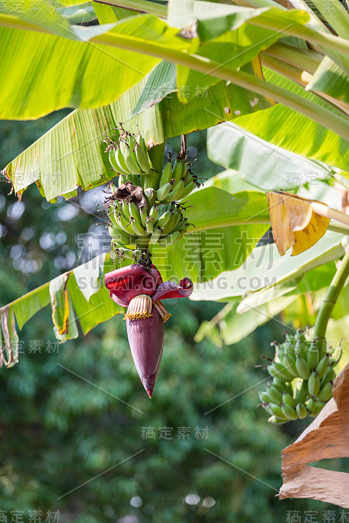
What does the banana bunch near (x=299, y=378) measure across? Answer in metres.

0.18 metres

What does the unripe banana near (x=142, y=155) measure across? Answer in metres.

0.02 metres

What does the second banana bunch near (x=146, y=199) measure across? Answer in metres.

0.19 metres

